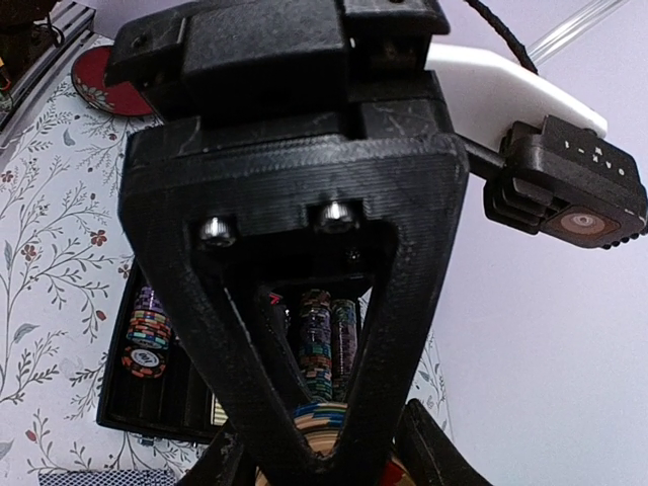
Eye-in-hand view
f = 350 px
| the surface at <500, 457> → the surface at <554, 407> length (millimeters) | 121 |
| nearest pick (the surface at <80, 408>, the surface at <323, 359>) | surface at <80, 408> |
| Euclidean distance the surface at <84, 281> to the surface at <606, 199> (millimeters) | 370 |
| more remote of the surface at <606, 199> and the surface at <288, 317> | surface at <288, 317> |
